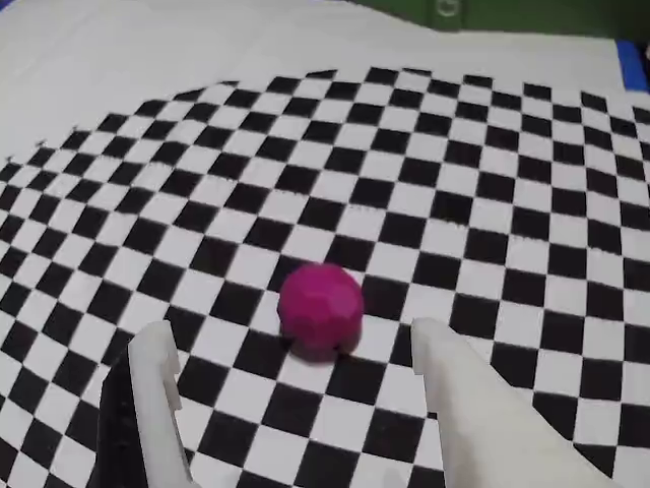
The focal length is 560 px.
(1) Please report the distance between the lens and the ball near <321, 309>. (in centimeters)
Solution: ~20 centimeters.
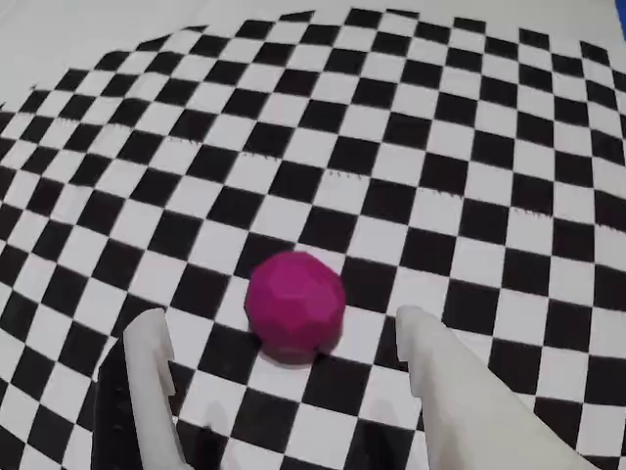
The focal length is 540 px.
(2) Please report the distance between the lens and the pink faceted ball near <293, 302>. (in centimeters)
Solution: ~16 centimeters.
